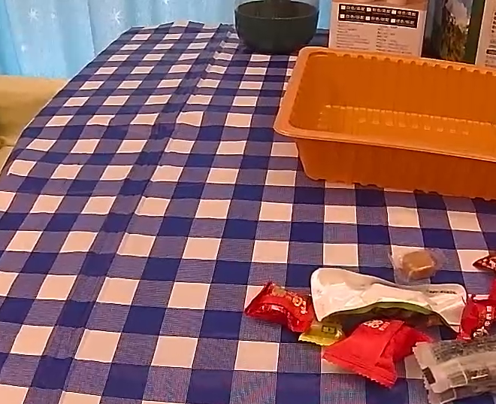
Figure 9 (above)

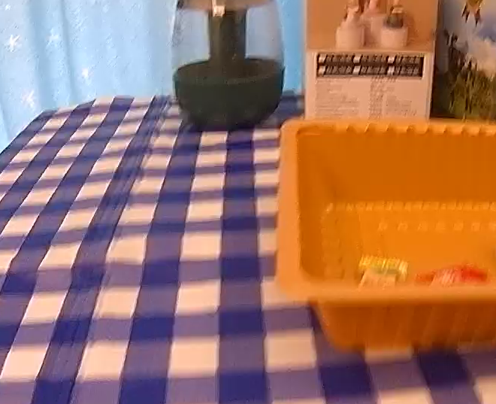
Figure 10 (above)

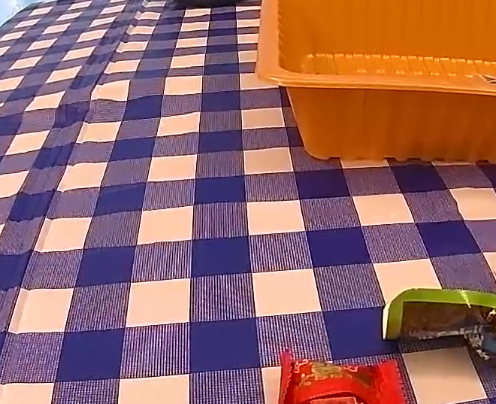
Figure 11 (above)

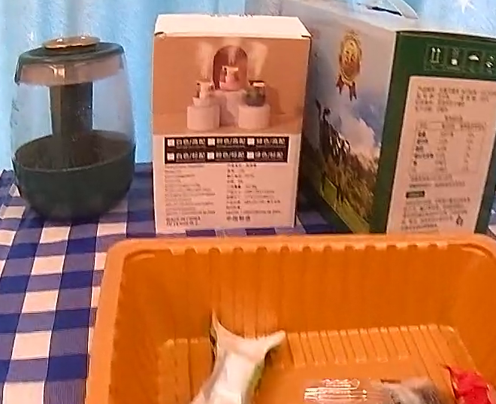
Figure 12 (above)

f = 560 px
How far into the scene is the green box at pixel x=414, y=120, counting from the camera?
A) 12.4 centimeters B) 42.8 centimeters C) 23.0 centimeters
B
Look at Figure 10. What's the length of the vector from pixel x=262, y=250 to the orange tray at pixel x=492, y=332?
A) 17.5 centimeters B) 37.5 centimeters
A
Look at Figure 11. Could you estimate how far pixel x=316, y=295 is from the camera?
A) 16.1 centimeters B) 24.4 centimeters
B
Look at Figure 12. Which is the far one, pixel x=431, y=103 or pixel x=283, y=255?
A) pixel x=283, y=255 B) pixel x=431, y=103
B
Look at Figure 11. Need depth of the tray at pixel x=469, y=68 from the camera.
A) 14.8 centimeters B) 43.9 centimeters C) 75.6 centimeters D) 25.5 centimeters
B
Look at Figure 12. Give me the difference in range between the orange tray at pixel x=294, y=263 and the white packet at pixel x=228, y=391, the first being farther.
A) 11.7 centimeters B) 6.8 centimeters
B
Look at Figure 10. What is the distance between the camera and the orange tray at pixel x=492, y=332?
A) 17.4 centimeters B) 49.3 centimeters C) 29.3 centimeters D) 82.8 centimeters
C
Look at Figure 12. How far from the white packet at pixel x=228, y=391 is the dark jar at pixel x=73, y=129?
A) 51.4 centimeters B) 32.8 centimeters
B
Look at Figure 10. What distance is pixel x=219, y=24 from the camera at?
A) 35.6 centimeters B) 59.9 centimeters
B
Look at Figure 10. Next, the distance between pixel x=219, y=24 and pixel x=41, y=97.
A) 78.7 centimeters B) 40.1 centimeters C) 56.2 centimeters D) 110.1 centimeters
C
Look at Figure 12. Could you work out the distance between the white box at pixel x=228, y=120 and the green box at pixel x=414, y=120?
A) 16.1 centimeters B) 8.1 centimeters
A
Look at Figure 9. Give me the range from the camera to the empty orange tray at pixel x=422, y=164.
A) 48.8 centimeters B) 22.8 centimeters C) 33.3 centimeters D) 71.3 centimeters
A
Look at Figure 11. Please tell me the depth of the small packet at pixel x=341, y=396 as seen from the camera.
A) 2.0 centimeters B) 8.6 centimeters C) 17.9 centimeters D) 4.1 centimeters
C
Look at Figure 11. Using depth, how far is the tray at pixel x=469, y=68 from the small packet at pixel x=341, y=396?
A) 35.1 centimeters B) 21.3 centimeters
A
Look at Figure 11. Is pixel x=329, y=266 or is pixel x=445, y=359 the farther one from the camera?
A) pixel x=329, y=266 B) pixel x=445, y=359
A
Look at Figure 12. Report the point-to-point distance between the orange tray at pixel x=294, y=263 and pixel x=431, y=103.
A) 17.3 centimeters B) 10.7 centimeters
A
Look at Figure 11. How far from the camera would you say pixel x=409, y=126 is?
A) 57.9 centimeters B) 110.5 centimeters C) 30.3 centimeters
C
